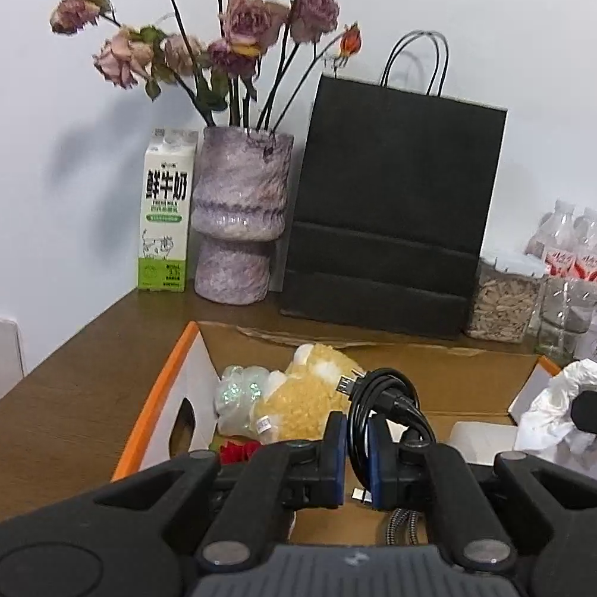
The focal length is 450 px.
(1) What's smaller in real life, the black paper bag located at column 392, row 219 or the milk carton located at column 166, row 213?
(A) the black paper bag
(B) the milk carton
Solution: (B)
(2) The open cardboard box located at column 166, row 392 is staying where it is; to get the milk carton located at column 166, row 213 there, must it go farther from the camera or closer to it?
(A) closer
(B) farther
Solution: (A)
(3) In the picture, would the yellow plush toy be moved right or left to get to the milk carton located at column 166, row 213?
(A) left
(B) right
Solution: (A)
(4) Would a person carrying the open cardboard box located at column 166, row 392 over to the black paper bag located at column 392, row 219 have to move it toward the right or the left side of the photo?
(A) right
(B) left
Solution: (A)
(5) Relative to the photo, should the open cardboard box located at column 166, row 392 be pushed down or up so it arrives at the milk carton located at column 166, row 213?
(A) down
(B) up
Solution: (B)
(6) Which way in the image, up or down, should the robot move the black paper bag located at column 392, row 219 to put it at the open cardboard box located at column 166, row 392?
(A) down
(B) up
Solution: (A)
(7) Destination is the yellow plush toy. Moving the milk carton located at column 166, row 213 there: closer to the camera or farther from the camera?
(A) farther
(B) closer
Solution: (B)
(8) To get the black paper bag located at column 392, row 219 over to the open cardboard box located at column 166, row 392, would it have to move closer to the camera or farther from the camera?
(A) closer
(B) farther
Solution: (A)
